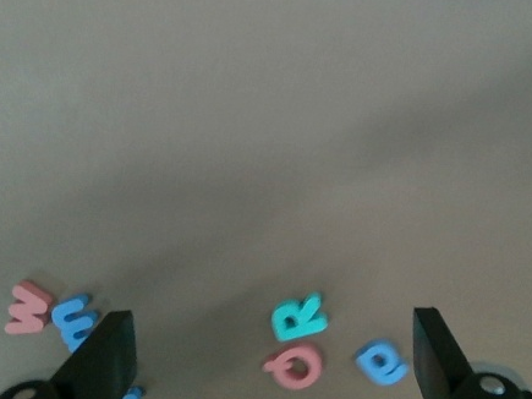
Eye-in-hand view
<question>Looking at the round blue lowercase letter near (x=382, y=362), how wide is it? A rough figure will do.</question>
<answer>3 cm.</answer>
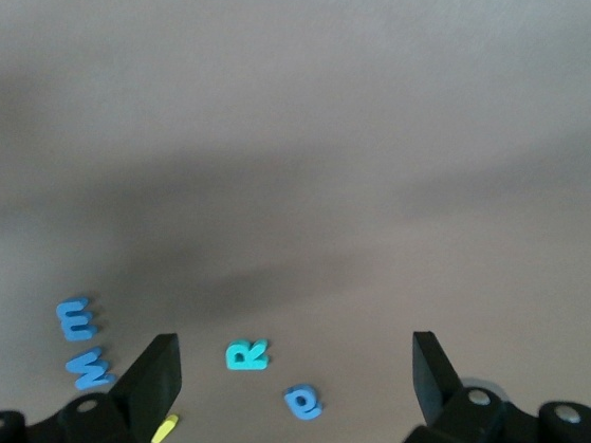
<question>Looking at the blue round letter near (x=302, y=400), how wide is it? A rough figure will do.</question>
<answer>3 cm.</answer>
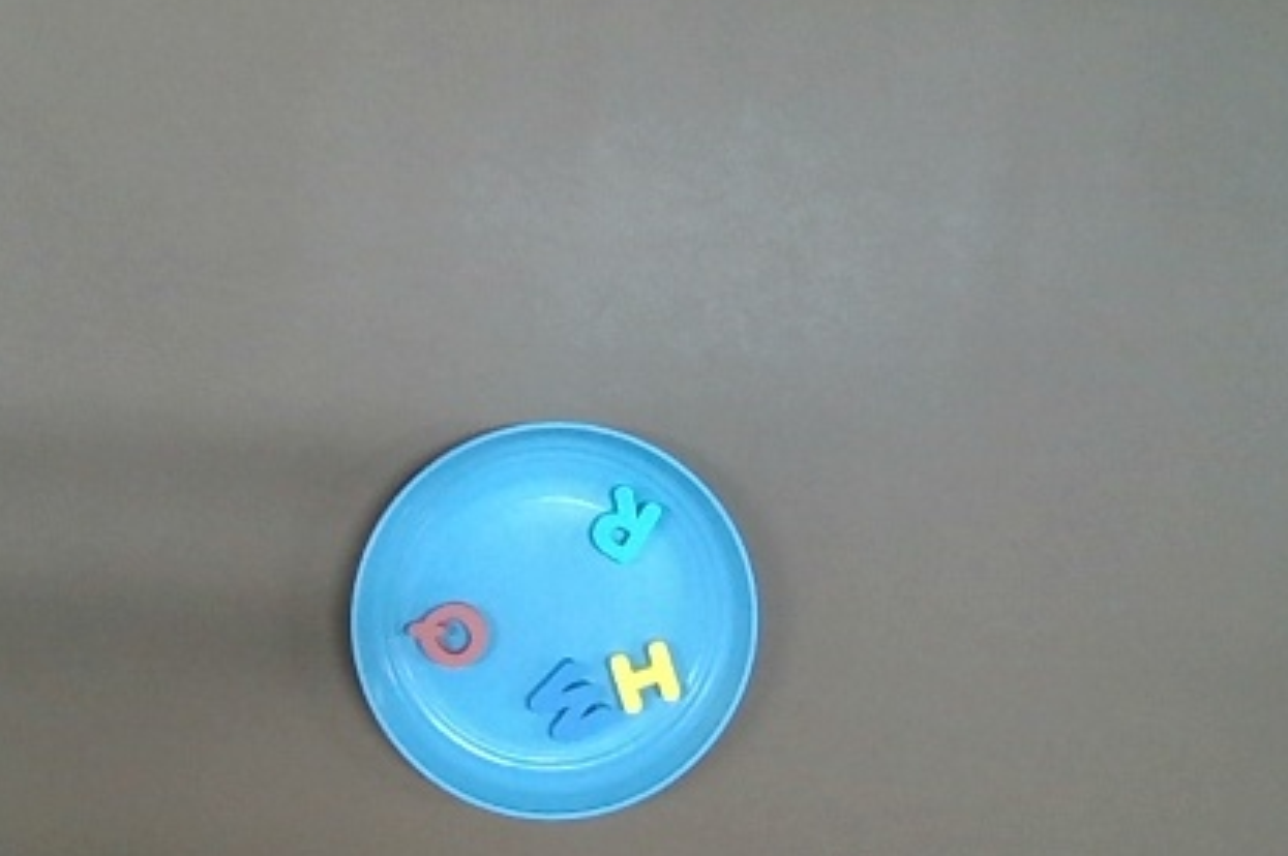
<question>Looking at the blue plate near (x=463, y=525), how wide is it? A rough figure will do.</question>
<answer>20 cm.</answer>
